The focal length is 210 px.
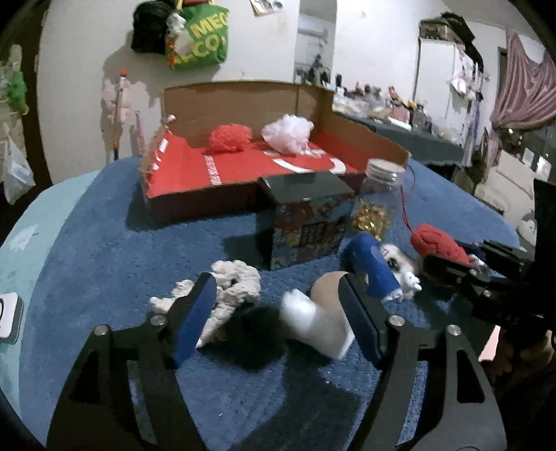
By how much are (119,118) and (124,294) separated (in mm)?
1160

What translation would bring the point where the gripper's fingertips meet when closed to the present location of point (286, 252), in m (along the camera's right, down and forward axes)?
(0.008, -0.011, 0.033)

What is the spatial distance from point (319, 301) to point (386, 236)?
0.13 metres

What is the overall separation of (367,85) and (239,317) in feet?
5.46

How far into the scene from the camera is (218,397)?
0.09 metres

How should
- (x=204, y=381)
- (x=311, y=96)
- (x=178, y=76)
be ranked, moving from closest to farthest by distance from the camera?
1. (x=204, y=381)
2. (x=311, y=96)
3. (x=178, y=76)

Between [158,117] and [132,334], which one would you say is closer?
[132,334]

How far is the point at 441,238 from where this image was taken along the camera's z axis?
14.8 centimetres

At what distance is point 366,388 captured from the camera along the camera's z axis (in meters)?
0.09

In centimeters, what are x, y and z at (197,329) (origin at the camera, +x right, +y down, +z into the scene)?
(-3.4, 4.6, 8.0)

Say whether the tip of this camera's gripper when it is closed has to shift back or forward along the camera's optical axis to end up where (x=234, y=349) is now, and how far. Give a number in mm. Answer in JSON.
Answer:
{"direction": "back", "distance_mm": 18}

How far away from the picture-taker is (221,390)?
3.52 inches

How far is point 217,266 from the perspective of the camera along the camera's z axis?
140mm

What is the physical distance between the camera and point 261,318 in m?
0.13

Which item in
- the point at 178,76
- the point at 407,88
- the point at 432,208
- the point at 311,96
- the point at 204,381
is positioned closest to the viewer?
the point at 204,381

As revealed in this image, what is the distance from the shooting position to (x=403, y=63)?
1.28m

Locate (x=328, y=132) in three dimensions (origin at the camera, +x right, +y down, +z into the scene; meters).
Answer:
(0.120, -0.205, 0.455)

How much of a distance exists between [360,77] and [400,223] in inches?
62.98

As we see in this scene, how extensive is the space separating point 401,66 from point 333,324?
7.117 ft

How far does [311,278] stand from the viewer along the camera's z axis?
6.54 inches

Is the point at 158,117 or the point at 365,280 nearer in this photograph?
the point at 365,280

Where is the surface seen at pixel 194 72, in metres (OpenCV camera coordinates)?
(-0.460, -0.841, 0.929)

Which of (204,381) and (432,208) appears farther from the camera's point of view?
(432,208)

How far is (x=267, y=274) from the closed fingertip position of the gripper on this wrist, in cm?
3.7

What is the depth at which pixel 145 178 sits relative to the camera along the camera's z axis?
16.8 centimetres

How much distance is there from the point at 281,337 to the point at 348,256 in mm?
93

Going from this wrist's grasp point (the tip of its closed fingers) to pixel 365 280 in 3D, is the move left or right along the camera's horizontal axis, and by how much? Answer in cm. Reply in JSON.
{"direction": "right", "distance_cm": 6.5}
